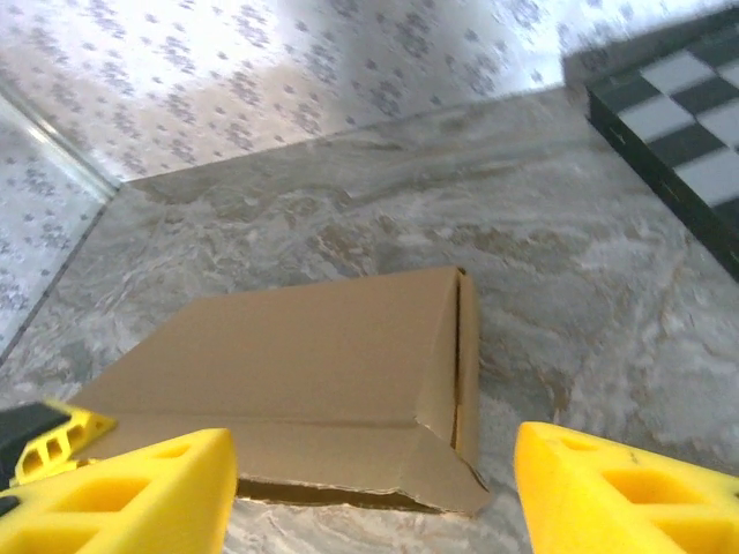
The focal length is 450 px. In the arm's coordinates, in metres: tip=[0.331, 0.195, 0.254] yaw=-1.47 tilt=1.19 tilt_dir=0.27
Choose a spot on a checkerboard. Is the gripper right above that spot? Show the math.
Checkerboard: pixel (665, 112)
Where the gripper would land: below the picture
Offset right in the picture ~ 0.182 m
Offset up in the picture ~ 0.300 m
Picture right, in the arm's axes = (cos(yaw), sin(yaw)) = (cos(-1.47), sin(-1.47)) = (0.101, -0.995)
Picture up, in the arm's axes = (-sin(yaw), cos(yaw)) = (0.995, 0.101)
Move = offset right * picture right + offset up * picture up = 0.182 * (0.101, -0.995) + 0.300 * (0.995, 0.101) = (0.317, -0.151) m
New position = tip + move = (0.331, 0.195) + (0.317, -0.151) = (0.648, 0.044) m
Distance to move = sqrt(0.317**2 + (-0.151)**2) = 0.351 m
Lined up (within 0.02 m)? 0.351 >= 0.02, so no
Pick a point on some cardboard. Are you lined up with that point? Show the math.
Cardboard: pixel (340, 383)
Where the gripper would land: below the picture
Offset right in the picture ~ -0.072 m
Offset up in the picture ~ 0.086 m
Picture right, in the arm's axes = (cos(yaw), sin(yaw)) = (cos(-1.47), sin(-1.47)) = (0.101, -0.995)
Picture up, in the arm's axes = (-sin(yaw), cos(yaw)) = (0.995, 0.101)
Move = offset right * picture right + offset up * picture up = -0.072 * (0.101, -0.995) + 0.086 * (0.995, 0.101) = (0.078, 0.080) m
New position = tip + move = (0.331, 0.195) + (0.078, 0.080) = (0.409, 0.275) m
Distance to move = sqrt(0.078**2 + 0.080**2) = 0.112 m
Lined up (within 0.02 m)? 0.112 >= 0.02, so no
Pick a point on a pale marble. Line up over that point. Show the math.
Pale marble: pixel (612, 312)
Where the gripper would land: below the picture
Offset right in the picture ~ 0.091 m
Offset up in the picture ~ 0.159 m
Picture right, in the arm's axes = (cos(yaw), sin(yaw)) = (cos(-1.47), sin(-1.47)) = (0.101, -0.995)
Picture up, in the arm's axes = (-sin(yaw), cos(yaw)) = (0.995, 0.101)
Move = offset right * picture right + offset up * picture up = 0.091 * (0.101, -0.995) + 0.159 * (0.995, 0.101) = (0.167, -0.074) m
New position = tip + move = (0.331, 0.195) + (0.167, -0.074) = (0.498, 0.121) m
Distance to move = sqrt(0.167**2 + (-0.074)**2) = 0.183 m
Lined up before moving (within 0.02 m)? 0.183 >= 0.02, so no
